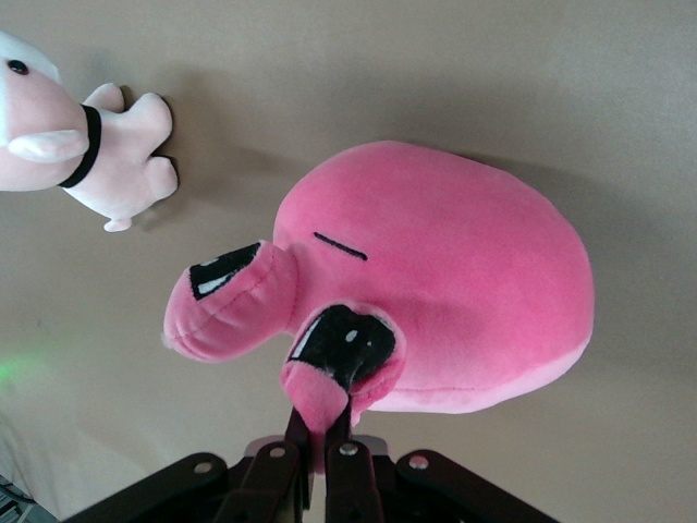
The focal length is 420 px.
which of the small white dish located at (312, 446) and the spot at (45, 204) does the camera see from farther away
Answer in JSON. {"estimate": null}
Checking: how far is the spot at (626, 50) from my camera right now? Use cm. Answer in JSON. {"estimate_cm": 23.7}
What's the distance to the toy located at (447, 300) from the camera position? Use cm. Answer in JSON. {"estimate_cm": 18.1}
